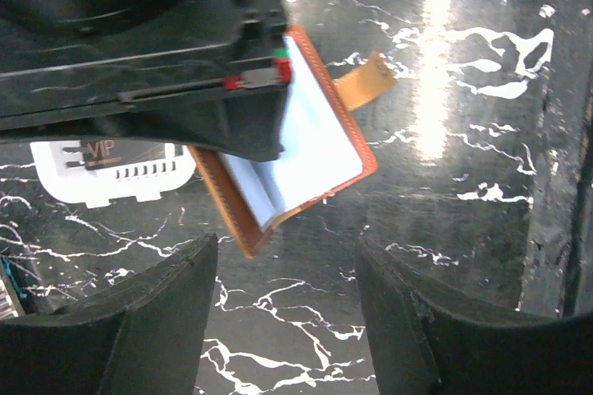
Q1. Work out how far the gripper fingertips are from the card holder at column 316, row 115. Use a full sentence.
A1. Measured from the fingertips, the card holder at column 316, row 115 is 10.3cm away.

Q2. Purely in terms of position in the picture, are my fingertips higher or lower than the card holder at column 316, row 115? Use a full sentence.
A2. In the picture, the fingertips appear lower than the card holder at column 316, row 115.

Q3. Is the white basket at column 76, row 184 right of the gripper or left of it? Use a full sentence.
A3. With respect to the fingers, the white basket at column 76, row 184 is located on the left.

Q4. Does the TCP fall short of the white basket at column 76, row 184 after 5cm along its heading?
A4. Yes.

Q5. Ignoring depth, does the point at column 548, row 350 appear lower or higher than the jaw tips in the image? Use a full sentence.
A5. In the image, the point at column 548, row 350 appears lower than the jaw tips.

